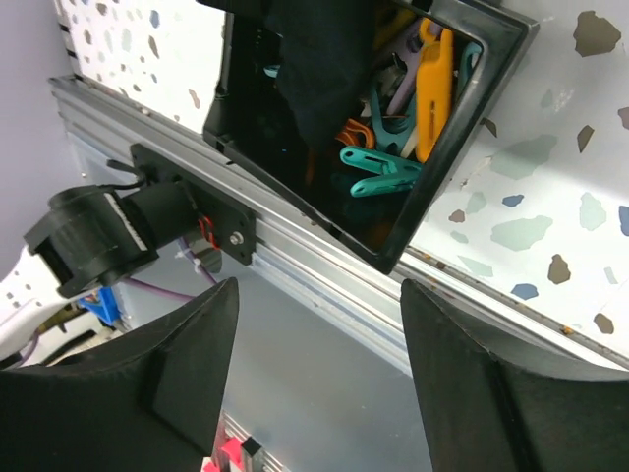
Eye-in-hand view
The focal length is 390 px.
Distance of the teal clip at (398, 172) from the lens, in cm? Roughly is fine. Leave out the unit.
22

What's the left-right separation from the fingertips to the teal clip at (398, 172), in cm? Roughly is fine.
right: 4

